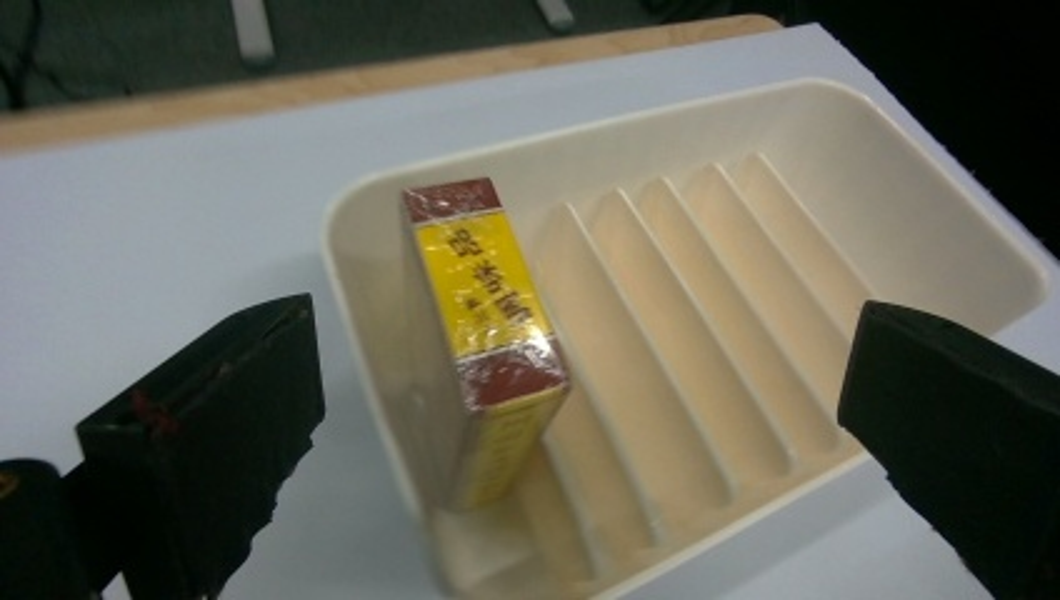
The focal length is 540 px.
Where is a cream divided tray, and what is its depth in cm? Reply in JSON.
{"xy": [731, 213], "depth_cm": 23.7}
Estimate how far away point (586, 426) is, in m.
0.178
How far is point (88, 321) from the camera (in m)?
0.232
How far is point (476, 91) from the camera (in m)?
0.335
